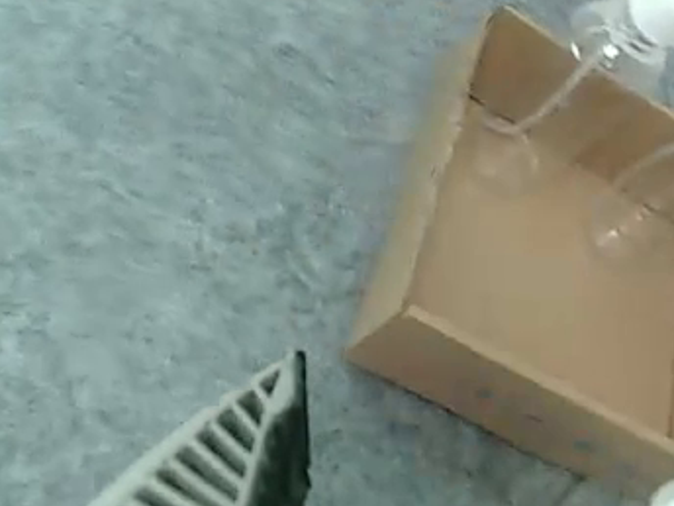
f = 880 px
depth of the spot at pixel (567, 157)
41.0 cm.
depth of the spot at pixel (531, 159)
40.5 cm.
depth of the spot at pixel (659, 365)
38.1 cm.
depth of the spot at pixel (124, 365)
28.3 cm.
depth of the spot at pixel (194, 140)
32.4 cm.
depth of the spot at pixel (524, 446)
31.6 cm.
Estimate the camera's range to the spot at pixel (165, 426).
27.9 cm.
